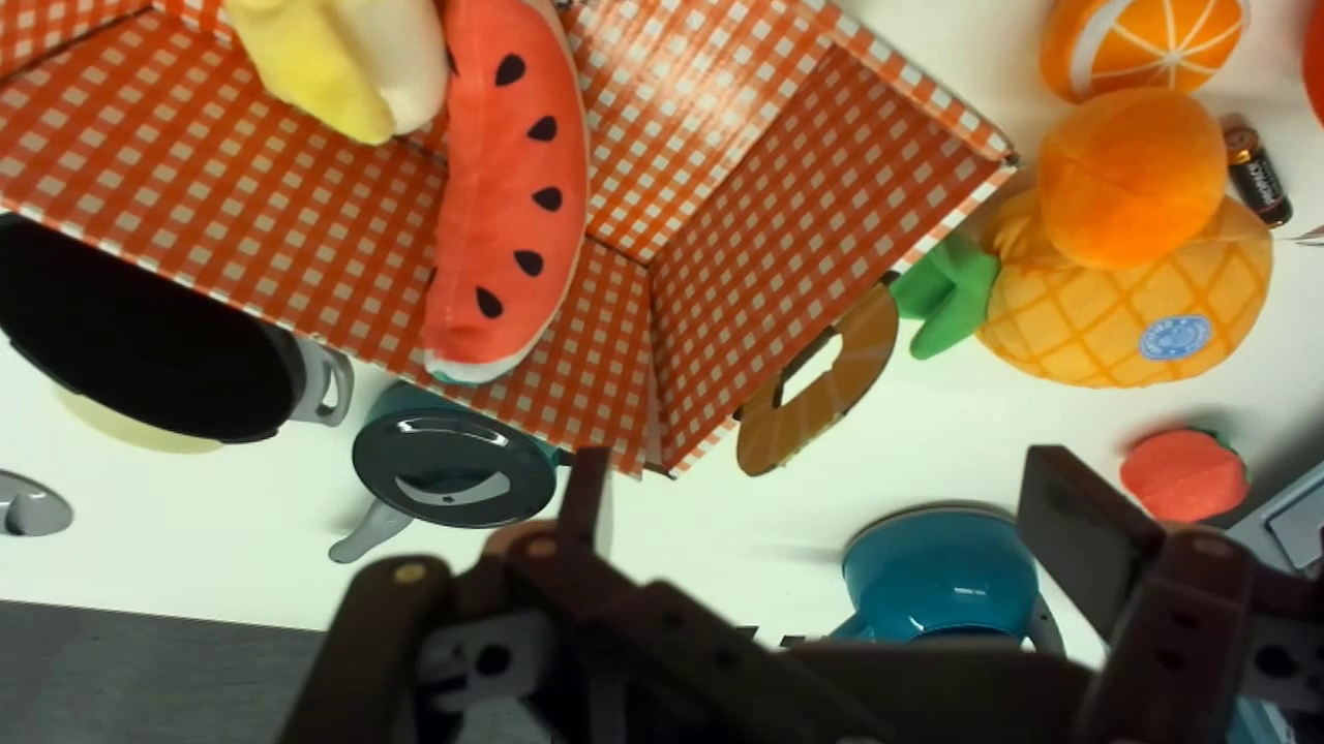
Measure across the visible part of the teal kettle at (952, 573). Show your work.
True size ~ 12.2 cm
Edge pixels: (841, 565), (1038, 580)
Size in pixels = sqrt((1038 - 841)**2 + (580 - 565)**2) = 198 px
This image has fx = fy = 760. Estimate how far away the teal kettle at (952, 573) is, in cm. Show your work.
Distance = focal length * true size / size in pixels = 760 * 12.2 / 198 = 46.8 cm
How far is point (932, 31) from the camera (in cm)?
27.5
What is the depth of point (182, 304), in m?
0.343
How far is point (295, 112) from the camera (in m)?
0.285
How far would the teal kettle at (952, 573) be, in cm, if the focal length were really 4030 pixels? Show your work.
Distance = focal length * true size / size in pixels = 4030 * 12.2 / 198 = 248.3 cm
